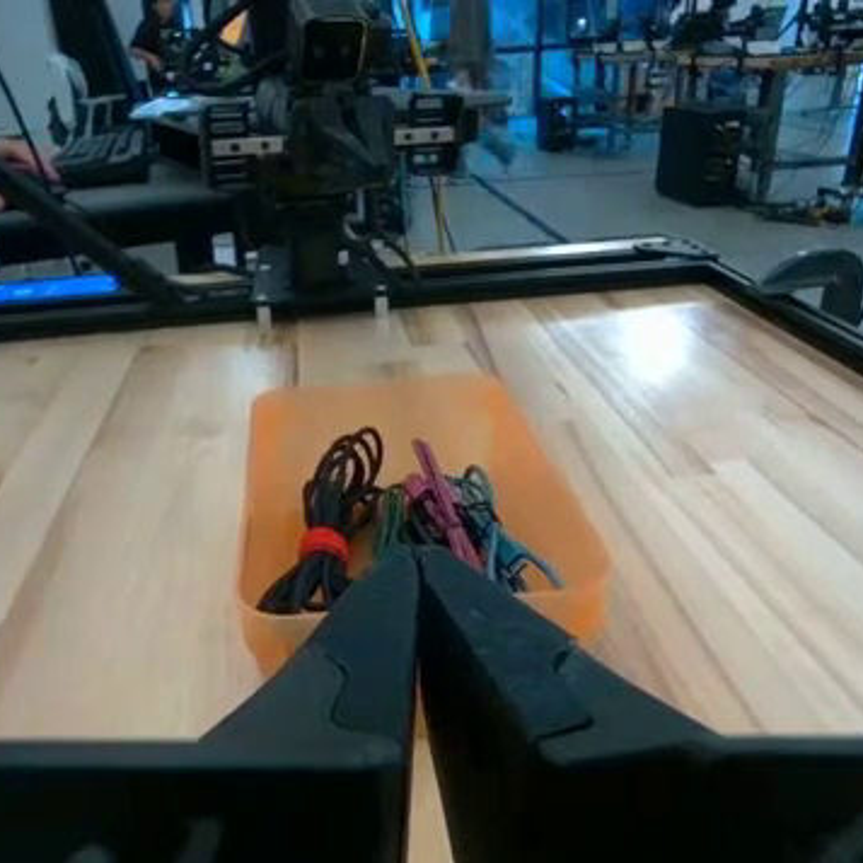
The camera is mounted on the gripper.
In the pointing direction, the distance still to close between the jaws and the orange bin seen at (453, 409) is 11.9 inches.
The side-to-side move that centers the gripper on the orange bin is 1.8 inches to the right.
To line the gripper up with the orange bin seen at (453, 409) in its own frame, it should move 1.8 inches to the right and 3.0 inches down.
